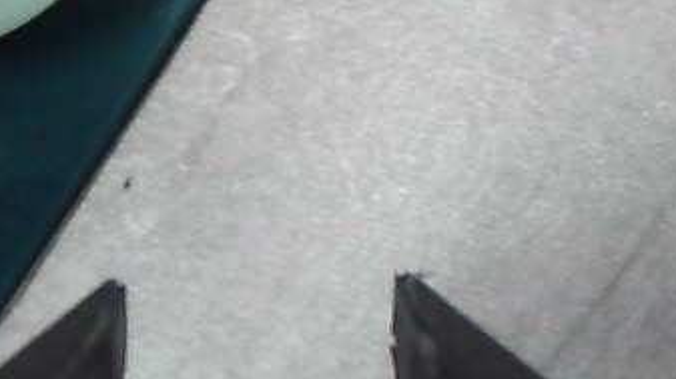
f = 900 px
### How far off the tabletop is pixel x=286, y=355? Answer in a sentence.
It's 0.0 centimeters up.

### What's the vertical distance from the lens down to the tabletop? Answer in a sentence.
The camera is at 25.9 centimeters.

